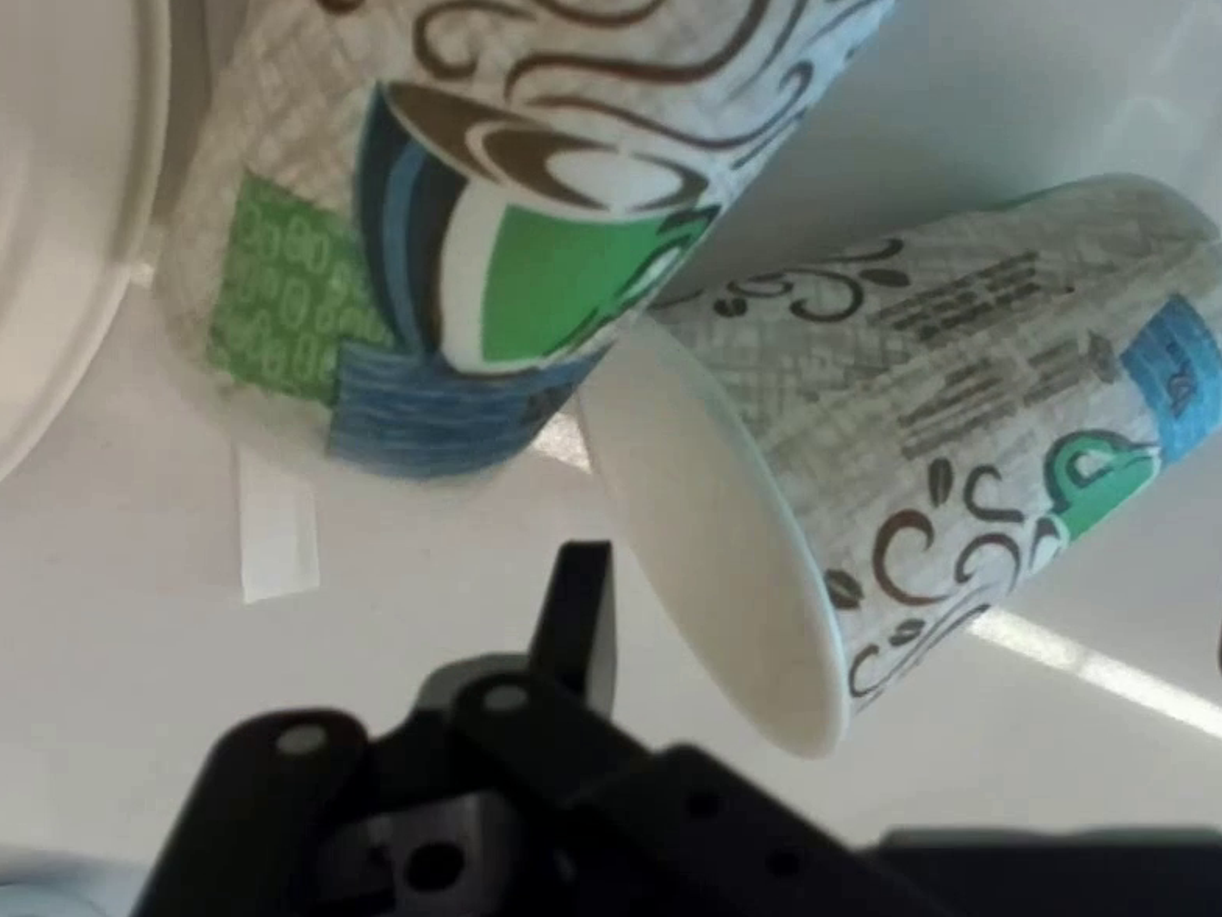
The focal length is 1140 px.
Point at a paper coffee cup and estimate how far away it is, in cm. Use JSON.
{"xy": [881, 415], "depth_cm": 17.8}
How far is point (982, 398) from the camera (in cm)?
18.5
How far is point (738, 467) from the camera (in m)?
0.171
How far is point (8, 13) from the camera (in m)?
0.165
